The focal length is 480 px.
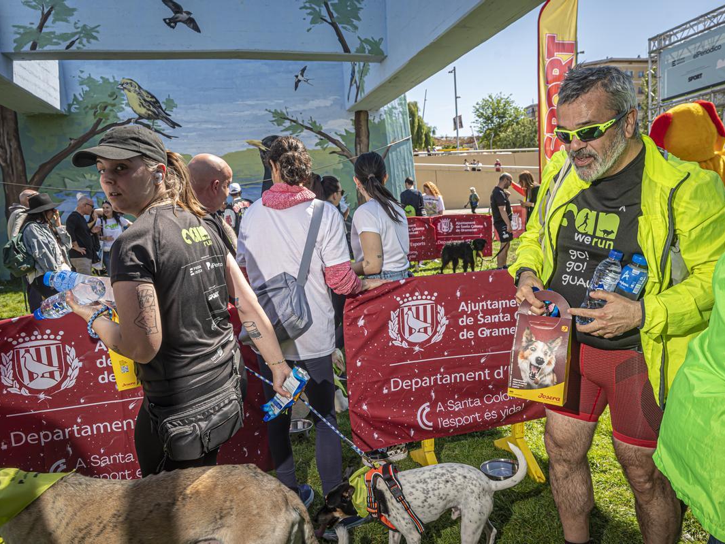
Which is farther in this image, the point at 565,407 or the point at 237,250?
the point at 237,250

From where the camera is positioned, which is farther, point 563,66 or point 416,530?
point 563,66

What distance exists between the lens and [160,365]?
6.25 ft

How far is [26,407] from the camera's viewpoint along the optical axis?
307 cm

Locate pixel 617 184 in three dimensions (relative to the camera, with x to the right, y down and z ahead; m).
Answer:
(1.19, -0.41, 2.21)

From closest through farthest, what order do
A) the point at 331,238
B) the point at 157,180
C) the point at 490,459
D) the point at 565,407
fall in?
the point at 157,180
the point at 565,407
the point at 331,238
the point at 490,459

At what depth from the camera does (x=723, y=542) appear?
1.27 meters

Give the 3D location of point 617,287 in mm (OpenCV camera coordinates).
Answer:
(1127, 69, 2097)

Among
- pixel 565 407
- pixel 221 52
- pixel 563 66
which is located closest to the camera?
pixel 565 407

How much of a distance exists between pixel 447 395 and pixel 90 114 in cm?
1506

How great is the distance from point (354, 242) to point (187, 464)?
2.49 m

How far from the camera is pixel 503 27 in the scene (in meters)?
8.06

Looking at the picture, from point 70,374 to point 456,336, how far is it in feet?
8.64

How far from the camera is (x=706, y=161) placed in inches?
132

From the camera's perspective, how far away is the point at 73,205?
1479 centimetres

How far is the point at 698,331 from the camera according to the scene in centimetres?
205

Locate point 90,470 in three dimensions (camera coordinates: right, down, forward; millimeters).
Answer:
(-1817, 1327, 3276)

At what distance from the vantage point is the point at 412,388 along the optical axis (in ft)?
11.9

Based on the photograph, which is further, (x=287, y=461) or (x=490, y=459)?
(x=490, y=459)

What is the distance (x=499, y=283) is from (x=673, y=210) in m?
1.77

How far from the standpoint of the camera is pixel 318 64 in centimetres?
1603

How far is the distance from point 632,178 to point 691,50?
22044 mm

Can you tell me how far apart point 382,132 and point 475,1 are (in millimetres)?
9219
